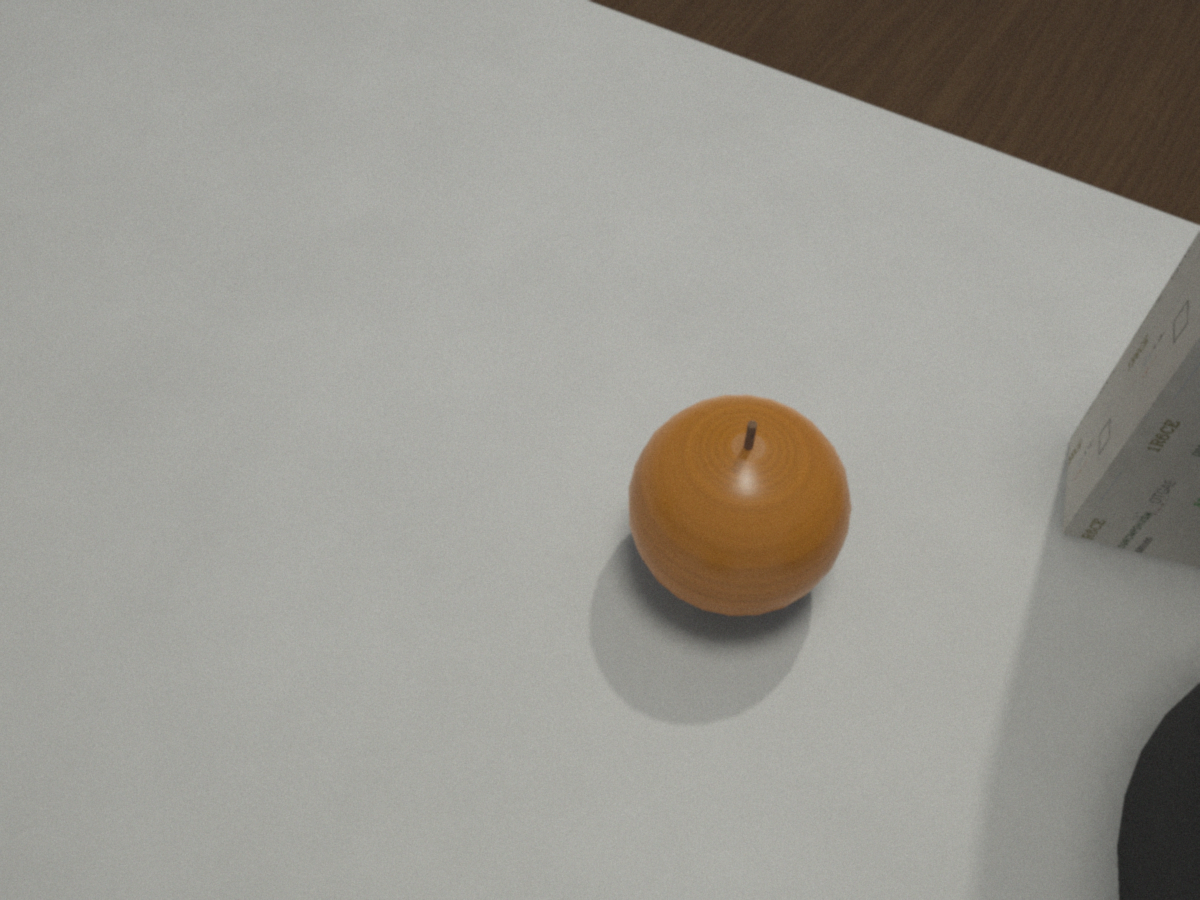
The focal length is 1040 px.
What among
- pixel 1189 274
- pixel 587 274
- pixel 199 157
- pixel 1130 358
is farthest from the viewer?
pixel 199 157

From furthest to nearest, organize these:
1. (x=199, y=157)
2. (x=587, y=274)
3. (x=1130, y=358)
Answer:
(x=199, y=157), (x=587, y=274), (x=1130, y=358)

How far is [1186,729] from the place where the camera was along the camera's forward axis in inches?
10.04

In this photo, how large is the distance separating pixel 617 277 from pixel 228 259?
5.88 inches

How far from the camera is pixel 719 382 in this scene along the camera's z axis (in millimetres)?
363

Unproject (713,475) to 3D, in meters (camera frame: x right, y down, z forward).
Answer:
(0.030, 0.007, 0.273)

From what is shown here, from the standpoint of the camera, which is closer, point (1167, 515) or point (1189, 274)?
point (1189, 274)

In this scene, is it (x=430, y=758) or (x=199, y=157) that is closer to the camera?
(x=430, y=758)

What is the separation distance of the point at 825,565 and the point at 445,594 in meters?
0.11

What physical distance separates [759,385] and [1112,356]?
0.412 ft

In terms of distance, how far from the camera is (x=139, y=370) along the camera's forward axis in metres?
0.37

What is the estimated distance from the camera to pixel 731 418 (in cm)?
28.3

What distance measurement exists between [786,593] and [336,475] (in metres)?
0.15

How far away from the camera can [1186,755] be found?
0.808 ft

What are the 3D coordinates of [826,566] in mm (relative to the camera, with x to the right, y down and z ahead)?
(62, 32, 285)

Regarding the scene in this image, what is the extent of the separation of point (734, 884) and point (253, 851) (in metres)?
0.13

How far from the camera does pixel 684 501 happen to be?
27.5 centimetres

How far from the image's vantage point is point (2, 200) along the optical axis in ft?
1.38

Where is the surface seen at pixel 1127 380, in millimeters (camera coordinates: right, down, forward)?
(151, -20, 299)

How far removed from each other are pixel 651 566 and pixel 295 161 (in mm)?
250

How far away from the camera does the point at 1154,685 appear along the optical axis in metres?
0.30

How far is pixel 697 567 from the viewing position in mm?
277
